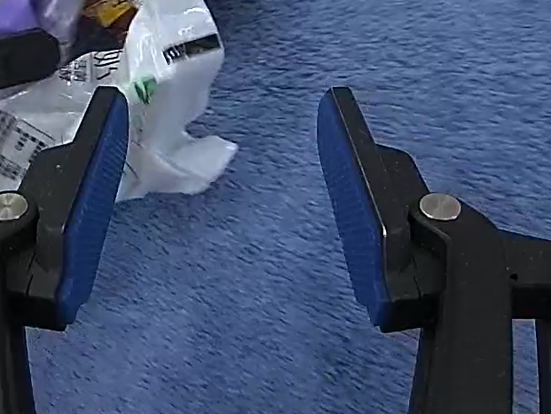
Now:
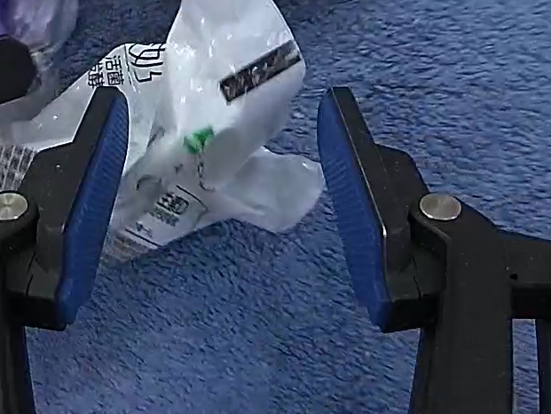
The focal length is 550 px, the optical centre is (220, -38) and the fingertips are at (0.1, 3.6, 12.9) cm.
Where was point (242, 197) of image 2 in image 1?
[160, 166]
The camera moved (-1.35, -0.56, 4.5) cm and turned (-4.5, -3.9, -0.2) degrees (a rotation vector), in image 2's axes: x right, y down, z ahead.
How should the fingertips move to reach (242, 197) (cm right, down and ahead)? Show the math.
Same point in image 1: (160, 166)
Lens distortion: noticeable, but triangulation still works here
With the camera's turn undone = (160, 166) rotated by (4.5, 3.9, 0.2) degrees = (198, 117)
Parallax in y = 117 − 197 = -80 px
Pixels from centre = 117 − (-38) = 155 px
Depth = (focal length × move down − pixels from centre × move ahead) ÷ parallax = (550 × (-0.56) − 155 × 4.5) ÷ (-80) = (-308 − 697.5) ÷ (-80) = -1005.5 ÷ (-80) = 12.6 cm
Right of the camera ≈ 0.5 cm
Down from the camera ≈ 5.7 cm
From the fingertips = (right, down, depth) − fingertips = (0.5, 5.7, 12.6) − (0.1, 3.6, 12.9) = (0.4, 2.1, -0.3) cm
Between the fingers? no
